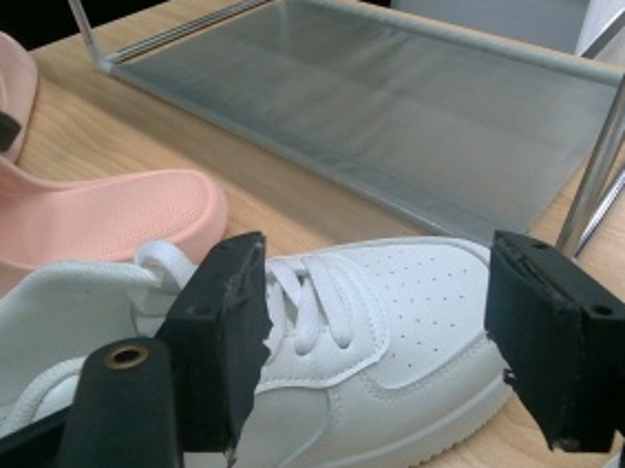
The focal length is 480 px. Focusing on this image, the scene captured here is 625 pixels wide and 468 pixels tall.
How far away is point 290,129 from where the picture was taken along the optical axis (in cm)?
39.6

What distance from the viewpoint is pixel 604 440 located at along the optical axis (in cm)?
7.2

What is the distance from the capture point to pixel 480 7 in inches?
65.31

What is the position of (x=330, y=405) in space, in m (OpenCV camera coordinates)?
(0.006, 0.059, 0.164)

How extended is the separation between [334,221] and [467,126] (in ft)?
0.481

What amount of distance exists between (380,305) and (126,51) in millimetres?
461

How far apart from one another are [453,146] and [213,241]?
0.194 meters

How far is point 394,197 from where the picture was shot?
12.79 inches

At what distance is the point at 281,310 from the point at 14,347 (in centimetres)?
10.6

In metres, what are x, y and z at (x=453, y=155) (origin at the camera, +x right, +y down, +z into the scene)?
(0.105, -0.058, 0.352)

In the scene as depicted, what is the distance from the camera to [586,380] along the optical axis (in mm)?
70

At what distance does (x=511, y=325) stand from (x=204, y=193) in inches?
9.43

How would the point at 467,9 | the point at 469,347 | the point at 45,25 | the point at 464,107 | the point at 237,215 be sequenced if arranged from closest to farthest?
the point at 469,347
the point at 237,215
the point at 464,107
the point at 45,25
the point at 467,9

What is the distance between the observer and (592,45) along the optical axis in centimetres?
167.9

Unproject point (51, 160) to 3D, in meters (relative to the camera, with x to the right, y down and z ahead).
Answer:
(-0.208, -0.059, 0.395)

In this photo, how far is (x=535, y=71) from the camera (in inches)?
16.88

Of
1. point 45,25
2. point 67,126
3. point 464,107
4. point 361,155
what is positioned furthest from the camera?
point 45,25

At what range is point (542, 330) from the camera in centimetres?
7.9

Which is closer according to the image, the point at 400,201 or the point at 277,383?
the point at 277,383

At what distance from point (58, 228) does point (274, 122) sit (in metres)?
0.186

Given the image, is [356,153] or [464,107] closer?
[356,153]

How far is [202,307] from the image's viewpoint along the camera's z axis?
7.5 cm

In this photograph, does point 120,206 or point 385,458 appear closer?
point 385,458
